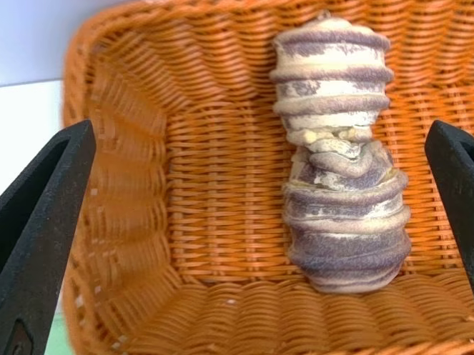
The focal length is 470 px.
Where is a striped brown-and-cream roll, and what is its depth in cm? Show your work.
Position in the image: (337, 158)
Edges: (328, 14), (353, 292)
Size in the image = sqrt((353 - 328)**2 + (292 - 14)**2) = 279 px
Physical size ~ 15.0 cm
Distance = focal length * physical size / size in the image = 470 * 15.0 / 279 = 25.3 cm
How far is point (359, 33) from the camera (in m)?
0.240
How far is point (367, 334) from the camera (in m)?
0.216
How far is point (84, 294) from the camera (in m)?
0.228
